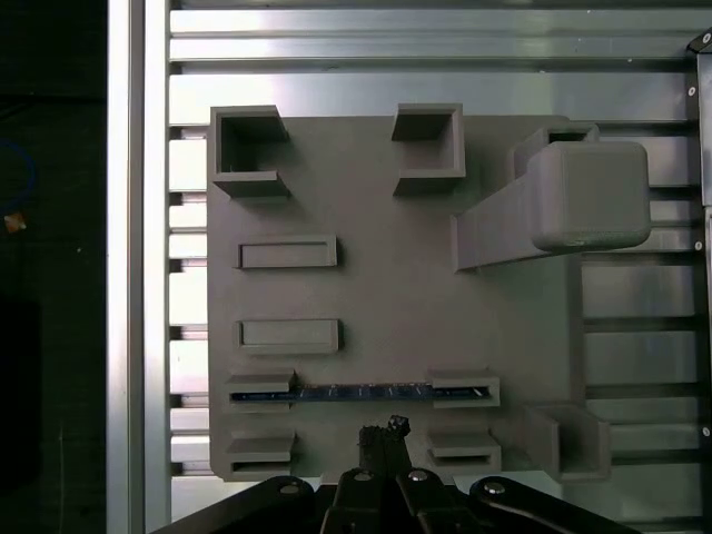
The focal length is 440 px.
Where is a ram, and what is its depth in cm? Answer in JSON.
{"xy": [363, 391], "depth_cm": 23.6}
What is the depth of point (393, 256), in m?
0.254
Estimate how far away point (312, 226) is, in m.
0.255
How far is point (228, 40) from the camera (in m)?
0.266
